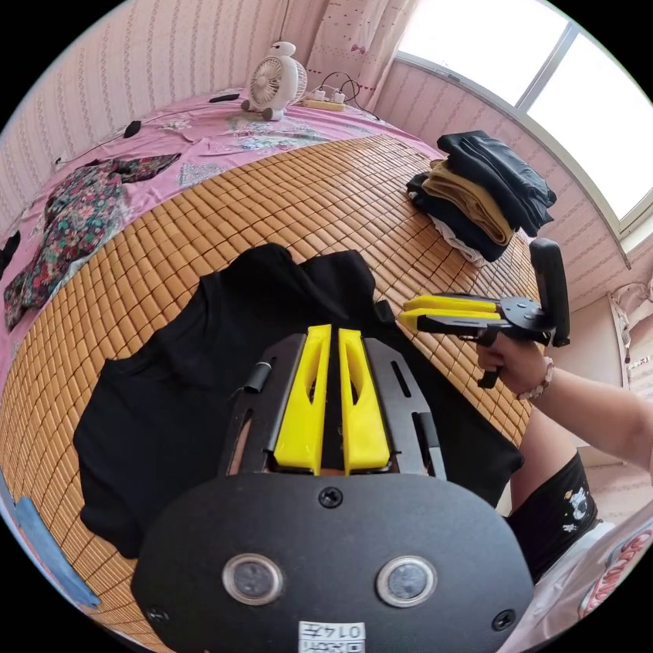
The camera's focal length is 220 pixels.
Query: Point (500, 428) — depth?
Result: 0.280 metres from the camera.
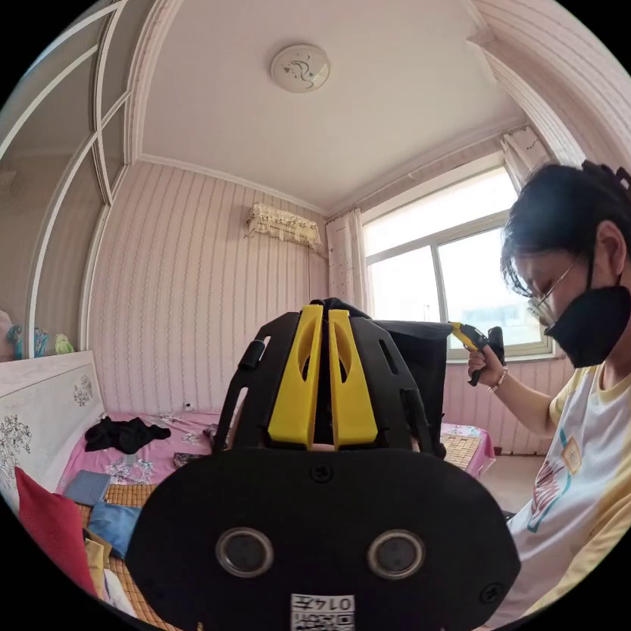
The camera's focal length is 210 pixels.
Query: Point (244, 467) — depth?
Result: 0.048 metres from the camera.
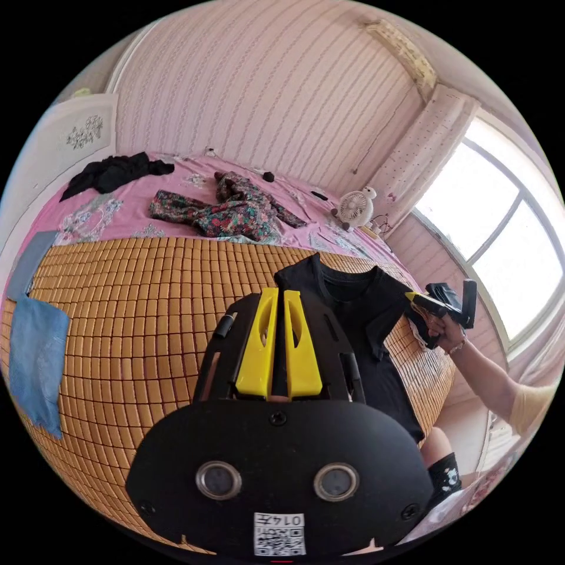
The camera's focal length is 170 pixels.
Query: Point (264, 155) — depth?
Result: 1.211 metres from the camera.
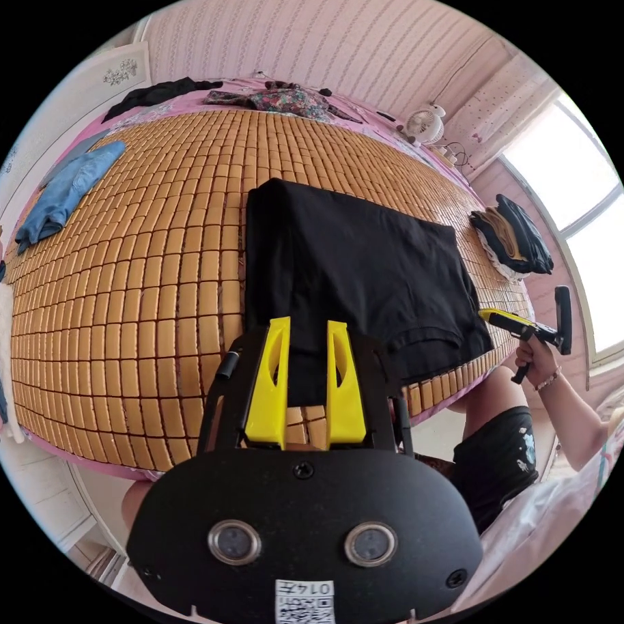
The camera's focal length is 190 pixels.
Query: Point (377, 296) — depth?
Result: 0.262 metres from the camera.
